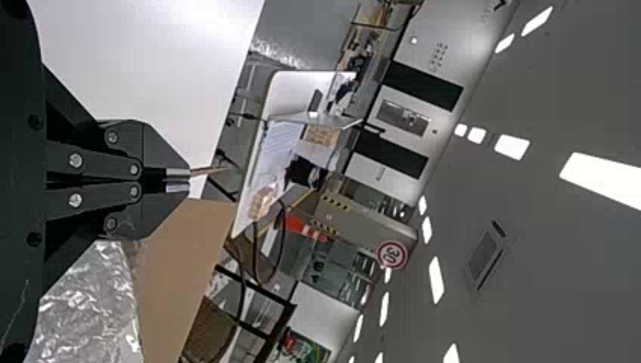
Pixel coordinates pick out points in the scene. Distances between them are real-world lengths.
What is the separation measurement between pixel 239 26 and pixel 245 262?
5.213 feet

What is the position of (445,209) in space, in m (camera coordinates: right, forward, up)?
(2.576, 6.770, -0.604)

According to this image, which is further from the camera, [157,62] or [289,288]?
[289,288]

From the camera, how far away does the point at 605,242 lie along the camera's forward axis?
2.297 metres

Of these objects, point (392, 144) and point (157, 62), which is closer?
point (157, 62)

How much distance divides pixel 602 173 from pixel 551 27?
410.9cm

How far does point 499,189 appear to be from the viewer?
4546mm

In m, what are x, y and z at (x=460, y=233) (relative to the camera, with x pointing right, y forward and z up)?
(2.257, 5.280, -0.864)

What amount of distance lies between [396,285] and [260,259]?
21.727 feet

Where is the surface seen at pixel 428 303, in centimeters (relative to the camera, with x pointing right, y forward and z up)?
(175.3, 530.3, -200.3)

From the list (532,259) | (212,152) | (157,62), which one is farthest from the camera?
(532,259)

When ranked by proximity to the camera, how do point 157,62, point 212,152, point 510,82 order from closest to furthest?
point 157,62 → point 212,152 → point 510,82

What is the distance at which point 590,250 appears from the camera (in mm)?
2399

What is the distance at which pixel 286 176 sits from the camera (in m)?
1.445

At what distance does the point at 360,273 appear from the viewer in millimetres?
10392

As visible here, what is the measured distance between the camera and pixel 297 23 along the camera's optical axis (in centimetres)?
284.5

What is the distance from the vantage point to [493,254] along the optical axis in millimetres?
3852

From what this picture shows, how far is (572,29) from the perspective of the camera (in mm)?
4547

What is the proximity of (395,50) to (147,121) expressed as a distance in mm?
10216

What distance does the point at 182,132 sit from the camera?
17.66 inches

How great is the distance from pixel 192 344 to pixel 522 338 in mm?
2633

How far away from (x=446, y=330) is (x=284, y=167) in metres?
3.911

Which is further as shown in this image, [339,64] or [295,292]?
[295,292]
